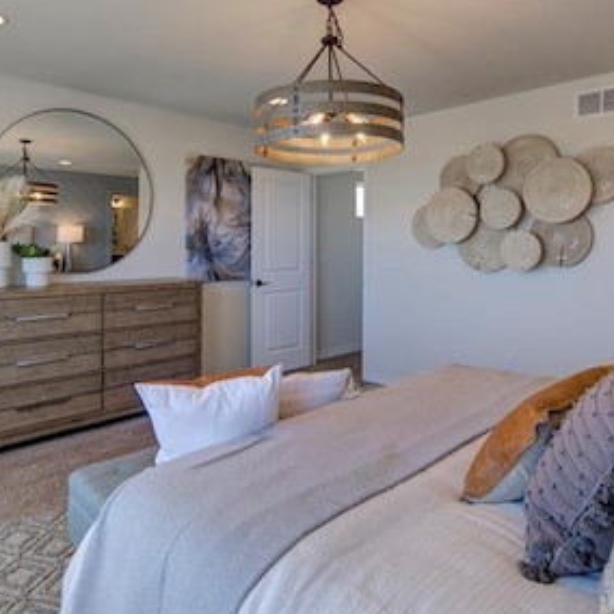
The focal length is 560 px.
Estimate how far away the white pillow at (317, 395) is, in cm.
206.6
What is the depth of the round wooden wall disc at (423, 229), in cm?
469.5
